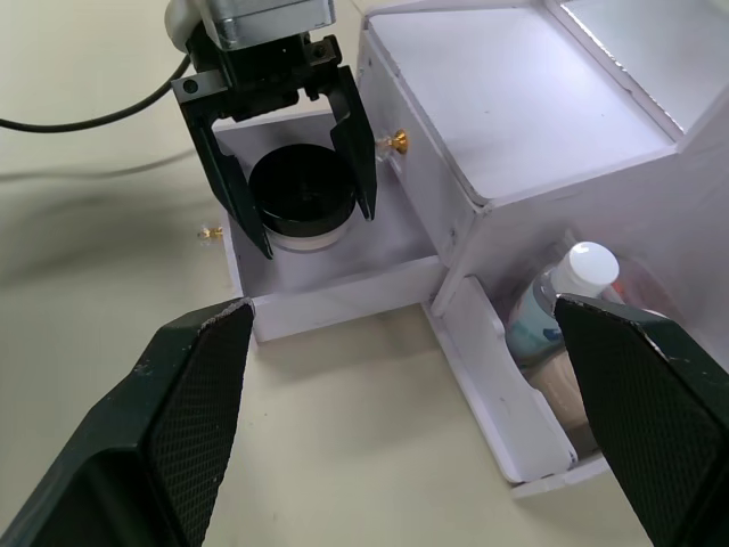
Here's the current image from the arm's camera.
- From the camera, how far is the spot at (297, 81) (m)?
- Roughly 0.226m.
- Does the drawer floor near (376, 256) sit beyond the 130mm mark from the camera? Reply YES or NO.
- YES
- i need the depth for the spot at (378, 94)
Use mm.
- The camera is 275mm from the spot at (378, 94).
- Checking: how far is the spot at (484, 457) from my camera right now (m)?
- The depth is 0.262m.
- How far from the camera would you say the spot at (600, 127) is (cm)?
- 24.1cm or so.
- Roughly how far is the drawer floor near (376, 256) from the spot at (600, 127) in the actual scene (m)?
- I'd say 0.155m.
